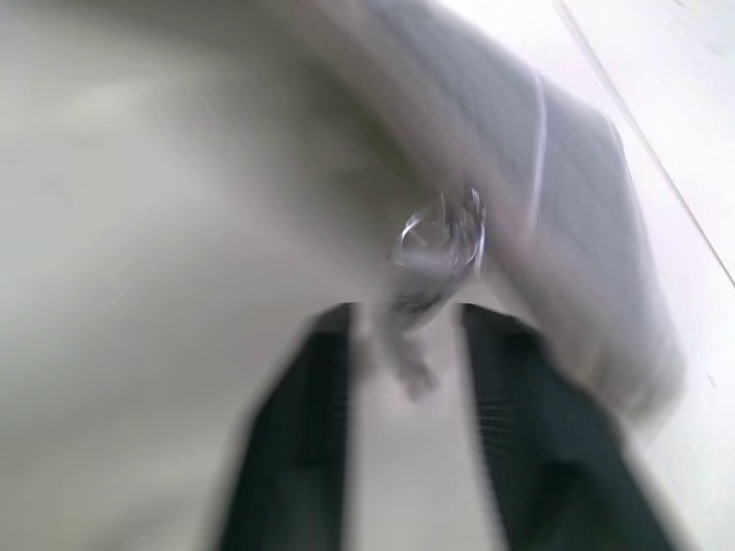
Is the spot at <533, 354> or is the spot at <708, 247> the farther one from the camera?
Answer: the spot at <708, 247>
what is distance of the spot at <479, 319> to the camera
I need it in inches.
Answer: 3.4 inches
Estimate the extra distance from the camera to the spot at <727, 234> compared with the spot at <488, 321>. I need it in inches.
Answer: 5.4 inches
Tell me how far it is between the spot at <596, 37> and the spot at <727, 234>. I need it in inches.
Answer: 4.6 inches
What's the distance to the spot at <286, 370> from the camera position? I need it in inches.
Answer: 3.1 inches
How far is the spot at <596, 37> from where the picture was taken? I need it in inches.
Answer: 8.9 inches
